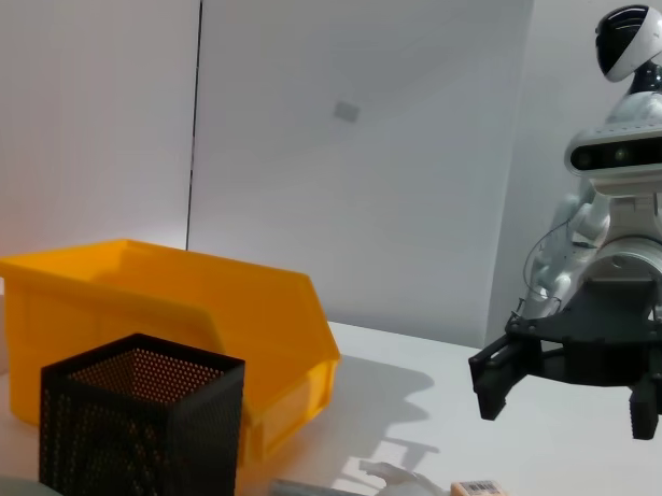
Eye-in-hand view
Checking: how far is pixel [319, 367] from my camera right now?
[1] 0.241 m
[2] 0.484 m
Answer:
2
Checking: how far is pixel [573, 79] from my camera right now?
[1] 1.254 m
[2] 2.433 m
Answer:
2
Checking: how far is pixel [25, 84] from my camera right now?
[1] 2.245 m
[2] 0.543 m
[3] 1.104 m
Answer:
2
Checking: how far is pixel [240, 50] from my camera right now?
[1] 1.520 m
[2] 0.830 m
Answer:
2
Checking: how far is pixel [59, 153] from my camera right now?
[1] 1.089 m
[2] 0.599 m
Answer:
2
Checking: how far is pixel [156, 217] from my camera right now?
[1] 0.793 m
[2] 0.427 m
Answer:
1
